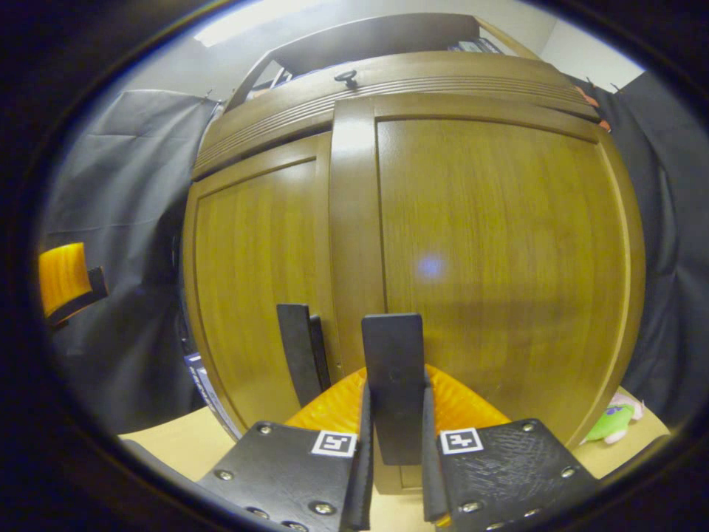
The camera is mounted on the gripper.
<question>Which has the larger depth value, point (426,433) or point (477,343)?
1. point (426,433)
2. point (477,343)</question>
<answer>2. point (477,343)</answer>
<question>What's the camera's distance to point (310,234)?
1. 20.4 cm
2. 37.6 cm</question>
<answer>1. 20.4 cm</answer>
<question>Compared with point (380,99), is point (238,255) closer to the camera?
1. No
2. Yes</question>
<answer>1. No</answer>
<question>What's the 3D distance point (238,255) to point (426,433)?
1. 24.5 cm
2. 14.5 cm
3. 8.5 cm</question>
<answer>1. 24.5 cm</answer>
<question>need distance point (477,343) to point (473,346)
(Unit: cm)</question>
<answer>0.3 cm</answer>
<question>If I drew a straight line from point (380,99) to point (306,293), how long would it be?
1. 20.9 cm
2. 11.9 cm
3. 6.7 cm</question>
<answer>1. 20.9 cm</answer>
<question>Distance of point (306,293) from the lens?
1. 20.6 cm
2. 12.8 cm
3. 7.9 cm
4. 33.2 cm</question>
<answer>1. 20.6 cm</answer>
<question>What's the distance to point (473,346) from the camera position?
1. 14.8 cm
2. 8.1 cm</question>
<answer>1. 14.8 cm</answer>
